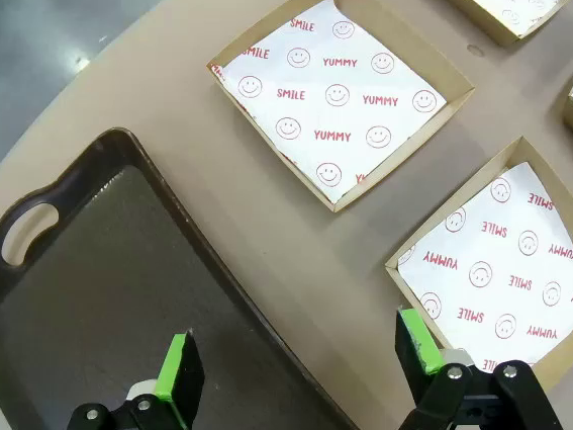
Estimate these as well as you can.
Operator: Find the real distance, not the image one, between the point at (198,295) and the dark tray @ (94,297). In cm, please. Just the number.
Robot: 9.3
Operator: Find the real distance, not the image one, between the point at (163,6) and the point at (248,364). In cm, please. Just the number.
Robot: 32.5
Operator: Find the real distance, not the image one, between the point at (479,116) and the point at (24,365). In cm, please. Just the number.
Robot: 45.1
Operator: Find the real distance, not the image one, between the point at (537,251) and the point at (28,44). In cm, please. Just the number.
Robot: 203.9
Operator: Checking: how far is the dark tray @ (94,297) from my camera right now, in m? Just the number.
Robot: 0.261
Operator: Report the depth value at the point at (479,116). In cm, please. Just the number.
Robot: 24.3
